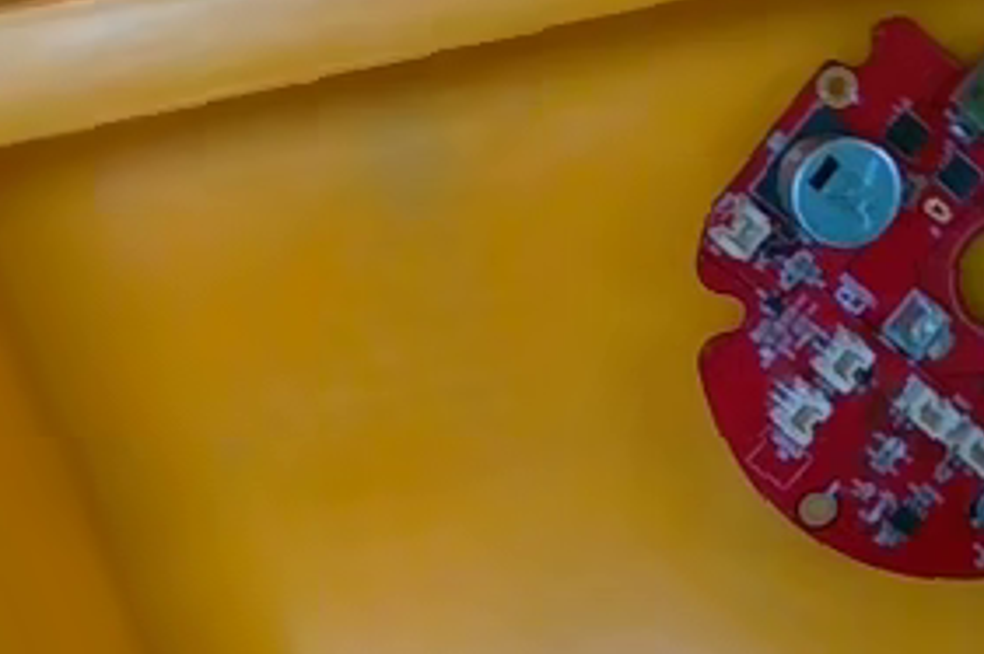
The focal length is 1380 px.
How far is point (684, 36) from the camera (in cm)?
21.7
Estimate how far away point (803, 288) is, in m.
0.222
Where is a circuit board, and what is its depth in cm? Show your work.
Location: (870, 403)
Endpoints: (968, 71), (968, 575)
Span in pixels = 575 - 71 = 504 px
Actual span ≈ 8.4 cm
Distance from the camera = focal length * actual span / span in pixels = 1380 * 8.4 / 504 = 23.0 cm
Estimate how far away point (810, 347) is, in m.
0.224
